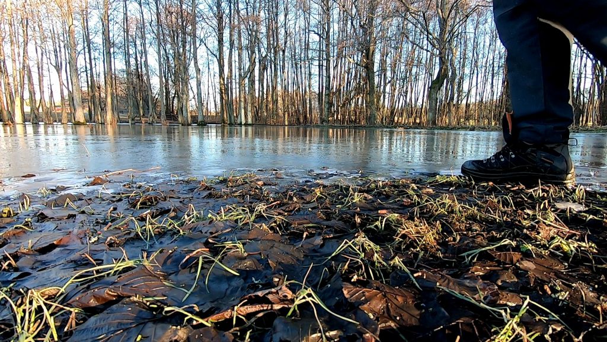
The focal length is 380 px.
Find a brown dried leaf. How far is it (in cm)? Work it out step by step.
Position in the image: (385, 303)
Edge pixels: (343, 288), (419, 316)
Span in pixels = √((419 - 343)² + (316 - 288)²) = 81 px
Actual span ≈ 9.9 cm
Distance = focal length × actual span / span in pixels = 380 × 9.9 / 81 = 46.4 cm
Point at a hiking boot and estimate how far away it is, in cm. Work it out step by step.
Position in the image: (524, 164)
Edge pixels: (461, 168), (572, 163)
Span in pixels = √((572 - 461)² + (168 - 163)²) = 111 px
Actual span ≈ 28.3 cm
Distance = focal length × actual span / span in pixels = 380 × 28.3 / 111 = 96.9 cm
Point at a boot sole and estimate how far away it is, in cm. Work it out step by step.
Position in the image: (522, 178)
Edge pixels: (461, 172), (574, 179)
Span in pixels = √((574 - 461)² + (179 - 172)²) = 113 px
Actual span ≈ 28.9 cm
Distance = focal length × actual span / span in pixels = 380 × 28.9 / 113 = 97.2 cm
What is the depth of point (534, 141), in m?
0.954
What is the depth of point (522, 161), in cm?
96.8
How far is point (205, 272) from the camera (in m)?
0.529
